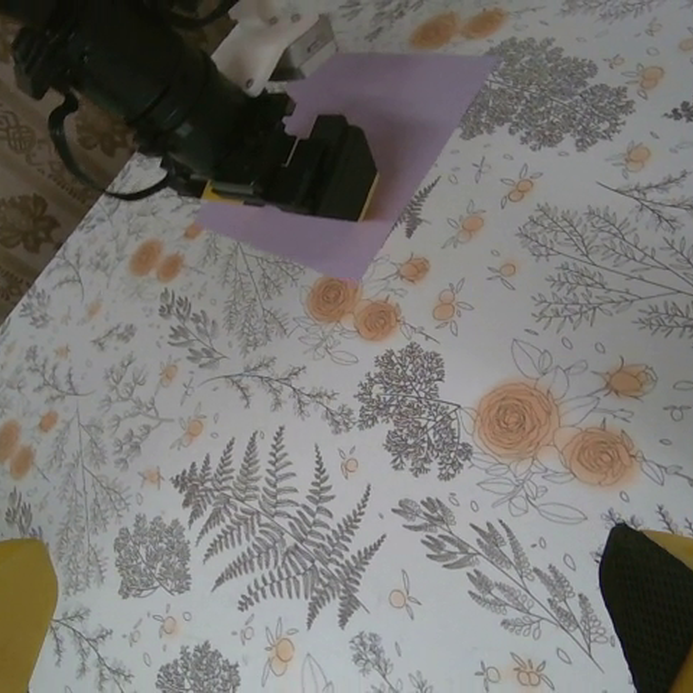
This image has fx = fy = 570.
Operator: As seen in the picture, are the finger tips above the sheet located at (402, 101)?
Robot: No.
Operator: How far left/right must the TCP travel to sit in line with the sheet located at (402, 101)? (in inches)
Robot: That's 2 in right.
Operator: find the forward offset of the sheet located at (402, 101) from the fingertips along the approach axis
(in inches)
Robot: The sheet located at (402, 101) is 15 in ahead.
